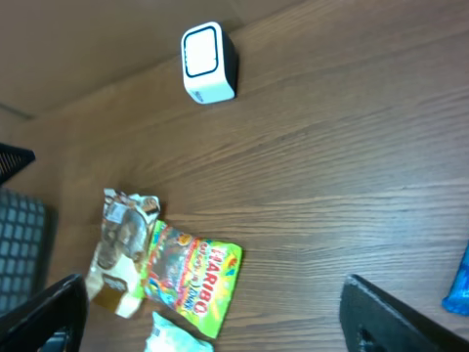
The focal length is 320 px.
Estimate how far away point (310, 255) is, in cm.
45.1
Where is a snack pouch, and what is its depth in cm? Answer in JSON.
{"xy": [190, 273], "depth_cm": 51.9}
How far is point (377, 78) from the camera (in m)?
0.47
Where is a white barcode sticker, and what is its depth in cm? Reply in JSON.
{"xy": [118, 208], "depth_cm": 63.8}
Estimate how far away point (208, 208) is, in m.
0.57
